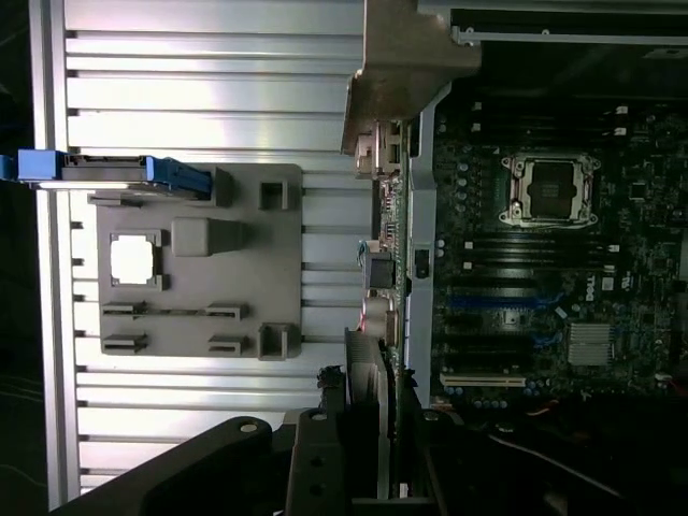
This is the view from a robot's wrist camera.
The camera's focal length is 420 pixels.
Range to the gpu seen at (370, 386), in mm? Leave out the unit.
131

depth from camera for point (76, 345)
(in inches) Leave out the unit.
18.4

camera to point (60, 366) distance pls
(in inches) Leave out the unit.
18.5

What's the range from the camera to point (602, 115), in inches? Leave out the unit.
16.6

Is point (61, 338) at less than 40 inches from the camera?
Yep

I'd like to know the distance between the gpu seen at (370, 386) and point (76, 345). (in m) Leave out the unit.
0.458

